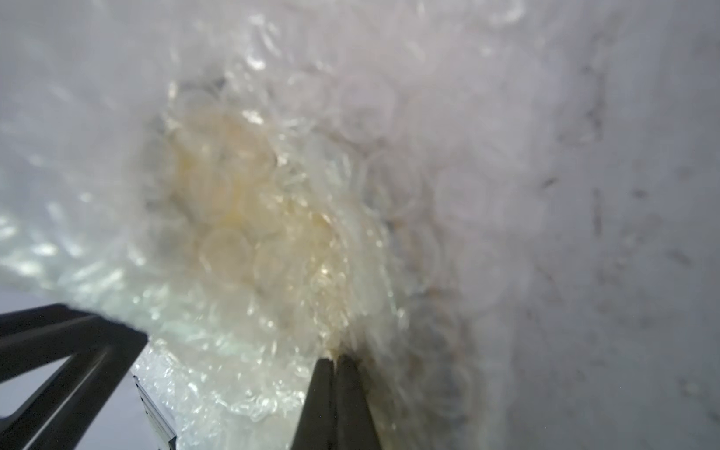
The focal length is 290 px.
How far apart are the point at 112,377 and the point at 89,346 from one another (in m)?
0.015

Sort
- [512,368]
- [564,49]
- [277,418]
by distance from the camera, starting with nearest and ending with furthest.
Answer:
[564,49] < [512,368] < [277,418]

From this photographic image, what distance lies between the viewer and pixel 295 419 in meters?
0.117

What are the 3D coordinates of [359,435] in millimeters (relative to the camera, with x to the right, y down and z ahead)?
(-1, 43, 67)

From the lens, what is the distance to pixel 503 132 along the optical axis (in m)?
0.057

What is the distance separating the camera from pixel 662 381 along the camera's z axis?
0.056 meters

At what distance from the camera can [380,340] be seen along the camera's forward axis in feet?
0.276

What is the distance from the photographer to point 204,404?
0.146m

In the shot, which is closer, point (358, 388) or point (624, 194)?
point (624, 194)

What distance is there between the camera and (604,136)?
1.94 inches

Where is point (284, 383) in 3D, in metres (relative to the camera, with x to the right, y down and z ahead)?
(-0.029, 0.055, 0.110)

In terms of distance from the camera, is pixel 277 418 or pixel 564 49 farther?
pixel 277 418

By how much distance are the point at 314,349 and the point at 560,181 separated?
8.1 centimetres

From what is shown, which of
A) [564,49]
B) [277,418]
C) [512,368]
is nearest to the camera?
[564,49]

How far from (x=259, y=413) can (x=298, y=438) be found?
0.073 meters

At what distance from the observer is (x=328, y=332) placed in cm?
9.5

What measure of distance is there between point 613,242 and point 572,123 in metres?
0.020

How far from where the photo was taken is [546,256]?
2.34 inches

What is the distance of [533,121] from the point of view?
5.4cm

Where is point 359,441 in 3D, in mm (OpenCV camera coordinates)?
(0, 43, 66)

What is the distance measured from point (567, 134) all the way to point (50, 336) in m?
0.161

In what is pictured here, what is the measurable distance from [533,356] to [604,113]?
45 millimetres

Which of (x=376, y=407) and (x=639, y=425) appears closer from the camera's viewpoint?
(x=639, y=425)
